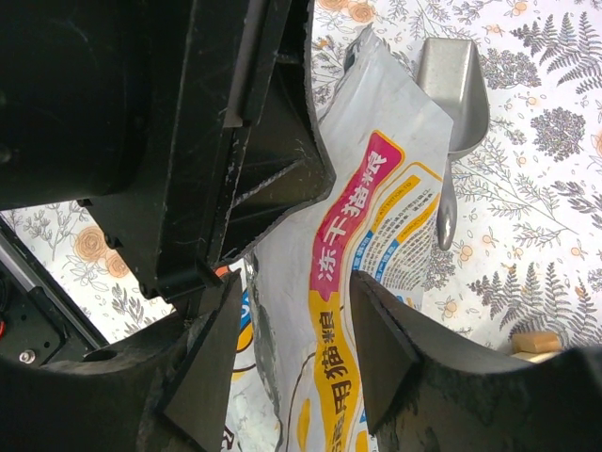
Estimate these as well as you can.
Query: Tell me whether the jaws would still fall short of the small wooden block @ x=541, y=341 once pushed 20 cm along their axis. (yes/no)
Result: no
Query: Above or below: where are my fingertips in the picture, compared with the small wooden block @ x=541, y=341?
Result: above
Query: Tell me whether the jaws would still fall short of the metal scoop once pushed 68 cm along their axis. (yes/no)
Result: no
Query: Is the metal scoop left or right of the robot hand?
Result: right
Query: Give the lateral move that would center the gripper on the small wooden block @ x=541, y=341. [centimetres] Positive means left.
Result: -21.3
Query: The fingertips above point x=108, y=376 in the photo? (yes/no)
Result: yes
